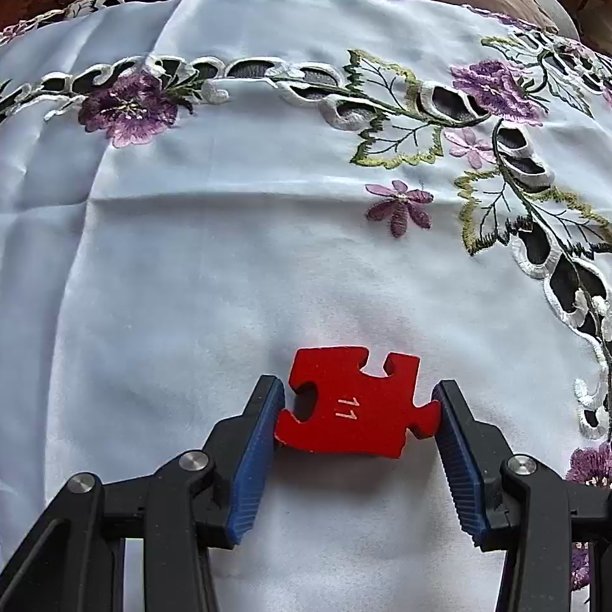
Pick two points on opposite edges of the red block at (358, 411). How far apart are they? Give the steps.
True size ≈ 3.2 cm
Edges: (355, 453), (363, 347)
Size in pixels = √((363 − 355)² + (453 − 347)²) = 106 px
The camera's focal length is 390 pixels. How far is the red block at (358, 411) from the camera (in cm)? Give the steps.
Depth = focal length × true size / size in pixels = 390 × 3.2 / 106 = 11.8 cm
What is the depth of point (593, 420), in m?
0.13
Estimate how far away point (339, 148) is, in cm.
16.7
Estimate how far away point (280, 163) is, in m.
0.16
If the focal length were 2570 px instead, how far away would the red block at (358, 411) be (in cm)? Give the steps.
Depth = focal length × true size / size in pixels = 2570 × 3.2 / 106 = 77.6 cm
